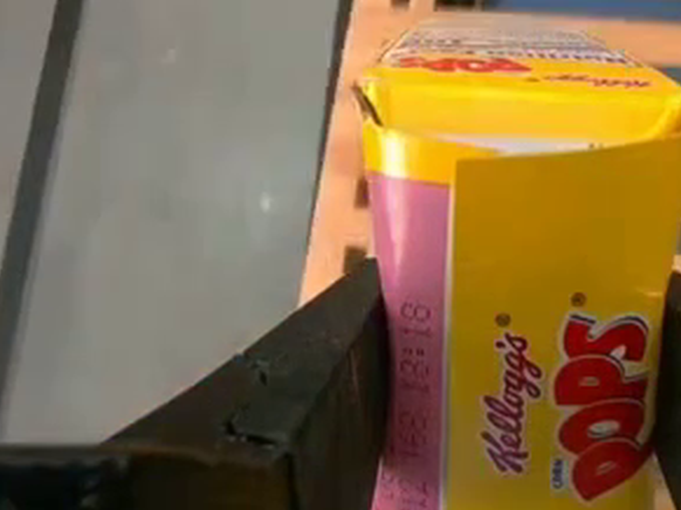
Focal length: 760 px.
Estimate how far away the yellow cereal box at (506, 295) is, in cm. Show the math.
Actual size ~ 3.3 cm
Edges: (387, 295), (663, 295)
Apparent size = 663 - 387 = 276 px
Depth = focal length * actual size / apparent size = 760 * 3.3 / 276 = 9.1 cm
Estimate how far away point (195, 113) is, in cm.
147.7
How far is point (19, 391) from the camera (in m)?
1.490
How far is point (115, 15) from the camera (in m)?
1.565
